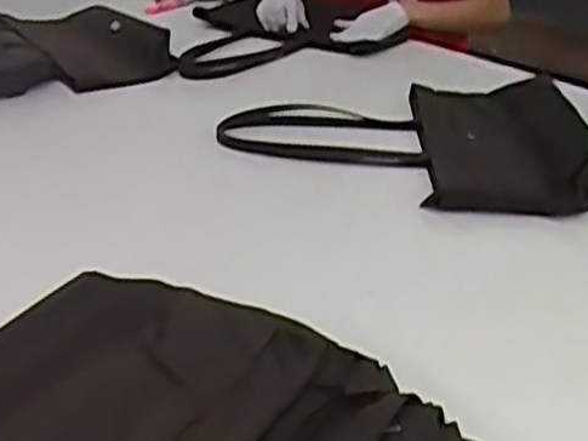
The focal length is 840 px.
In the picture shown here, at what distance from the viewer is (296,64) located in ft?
5.361

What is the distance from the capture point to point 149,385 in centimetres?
58.4

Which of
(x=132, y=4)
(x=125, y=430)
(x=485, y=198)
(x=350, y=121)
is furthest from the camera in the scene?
(x=132, y=4)

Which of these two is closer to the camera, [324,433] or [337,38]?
[324,433]

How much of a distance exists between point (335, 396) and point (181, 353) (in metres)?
0.118

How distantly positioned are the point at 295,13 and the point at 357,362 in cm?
119.2

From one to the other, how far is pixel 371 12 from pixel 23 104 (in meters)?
0.773

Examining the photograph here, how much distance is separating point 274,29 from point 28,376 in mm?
1224

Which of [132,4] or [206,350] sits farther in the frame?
[132,4]

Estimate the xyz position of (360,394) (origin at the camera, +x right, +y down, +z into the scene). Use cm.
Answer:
(4.9, 12.9, 62.0)

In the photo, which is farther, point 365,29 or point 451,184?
point 365,29

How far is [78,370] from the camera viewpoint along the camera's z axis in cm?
60.1

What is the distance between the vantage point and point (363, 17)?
174.8 cm

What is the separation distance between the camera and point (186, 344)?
24.86 inches

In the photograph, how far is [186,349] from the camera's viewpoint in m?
0.626

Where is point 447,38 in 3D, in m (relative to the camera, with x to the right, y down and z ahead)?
(0.345, -0.409, 1.880)

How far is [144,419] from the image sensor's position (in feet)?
1.819

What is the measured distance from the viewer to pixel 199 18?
70.09 inches

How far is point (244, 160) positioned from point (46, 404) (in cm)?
68.7

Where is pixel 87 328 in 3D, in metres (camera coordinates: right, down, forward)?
(-0.155, 0.082, 0.632)

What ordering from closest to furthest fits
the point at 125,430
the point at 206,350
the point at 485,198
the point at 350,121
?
the point at 125,430 < the point at 206,350 < the point at 485,198 < the point at 350,121

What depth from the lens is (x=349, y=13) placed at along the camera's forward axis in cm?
173.2

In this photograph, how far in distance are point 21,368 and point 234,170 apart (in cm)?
67.8
